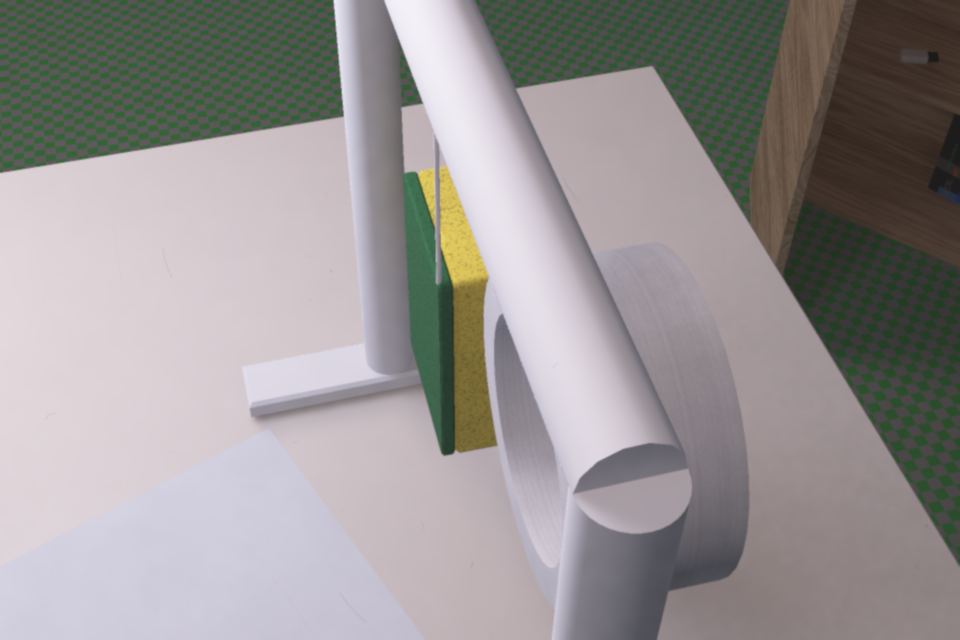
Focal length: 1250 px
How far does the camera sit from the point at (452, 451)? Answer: Approx. 54.7 centimeters
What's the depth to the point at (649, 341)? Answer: Approx. 32.9 centimeters
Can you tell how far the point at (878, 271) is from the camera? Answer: Approx. 207.0 centimeters
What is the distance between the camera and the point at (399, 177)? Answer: Approx. 58.8 centimeters
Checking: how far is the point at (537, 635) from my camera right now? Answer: Approx. 59.5 centimeters
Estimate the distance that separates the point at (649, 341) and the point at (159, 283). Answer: Approx. 48.1 centimeters
